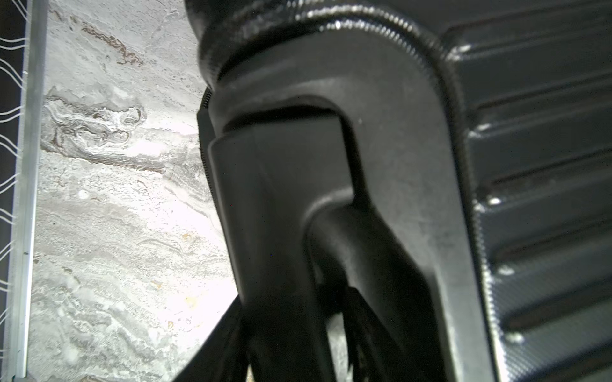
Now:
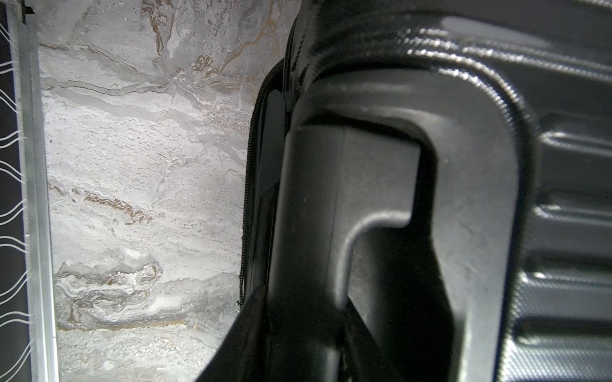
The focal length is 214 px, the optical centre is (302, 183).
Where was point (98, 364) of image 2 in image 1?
[73, 191]
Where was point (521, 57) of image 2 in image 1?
out of view
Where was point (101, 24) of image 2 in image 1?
out of view
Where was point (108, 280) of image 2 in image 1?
[93, 113]
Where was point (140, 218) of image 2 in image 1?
[132, 60]
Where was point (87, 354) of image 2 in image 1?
[64, 179]
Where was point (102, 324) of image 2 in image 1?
[82, 154]
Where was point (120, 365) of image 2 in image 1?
[94, 197]
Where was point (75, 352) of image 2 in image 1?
[53, 175]
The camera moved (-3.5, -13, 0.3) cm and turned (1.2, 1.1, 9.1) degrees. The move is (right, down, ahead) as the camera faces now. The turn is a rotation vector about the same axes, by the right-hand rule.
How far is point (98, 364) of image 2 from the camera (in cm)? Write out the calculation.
Same point in image 1: (73, 191)
Lens distortion: small, but non-square pixels can throw off triangulation
Depth by eye ≈ 23.3 cm
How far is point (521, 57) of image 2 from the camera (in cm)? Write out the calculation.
Same point in image 1: out of view, so can't triangulate
Depth by eye ≈ 6.1 cm
